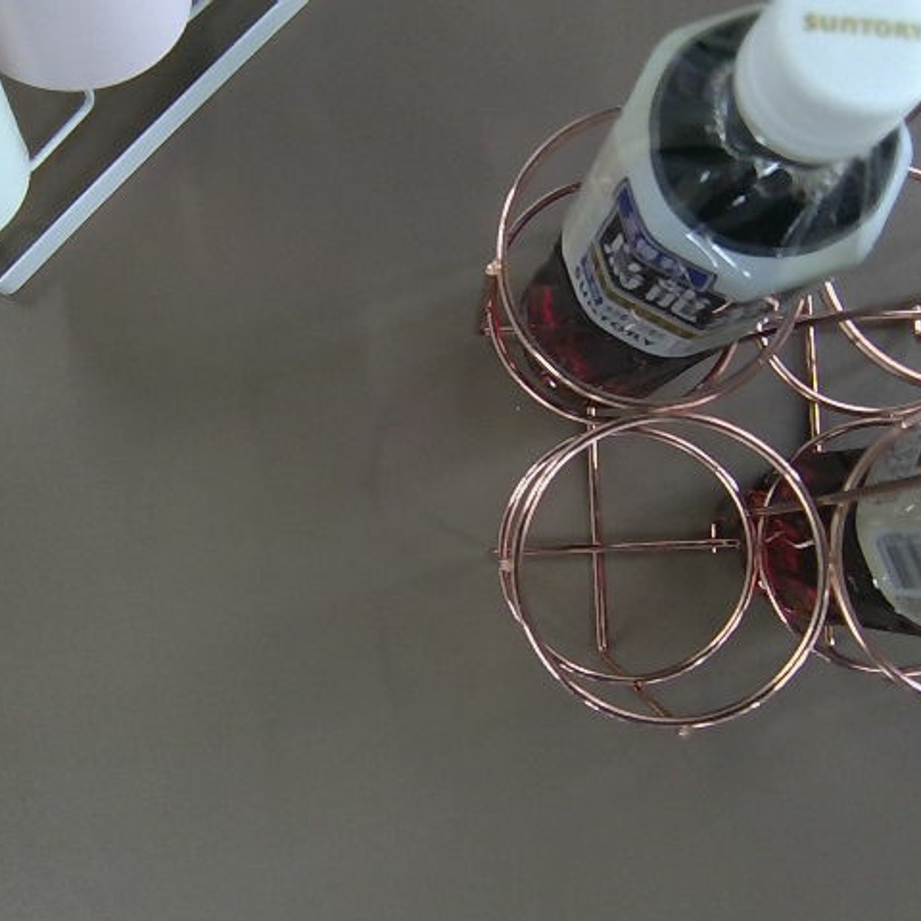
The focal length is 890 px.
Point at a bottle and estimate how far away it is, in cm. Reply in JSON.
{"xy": [745, 177], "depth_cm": 17.5}
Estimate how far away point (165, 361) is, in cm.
36.9
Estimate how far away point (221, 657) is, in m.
0.364
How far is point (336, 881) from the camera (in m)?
0.359
